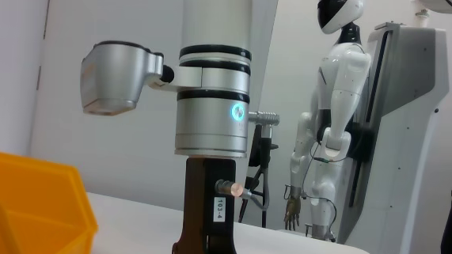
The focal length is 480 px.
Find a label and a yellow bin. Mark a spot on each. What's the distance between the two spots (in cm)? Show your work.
Label: at (218, 213), depth ~ 40.5 cm
Yellow bin: at (20, 217), depth ~ 52.1 cm
Gap in the image plane ~ 20.9 cm
Depth gap = 52.1 - 40.5 = 11.6 cm
Straight-line distance = sqrt(gap in the image plane**2 + depth gap**2) = sqrt(20.9**2 + 11.6**2) = 23.9 cm
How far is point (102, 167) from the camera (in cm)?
87.2
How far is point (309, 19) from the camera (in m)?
2.71
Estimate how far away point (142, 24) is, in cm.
84.0
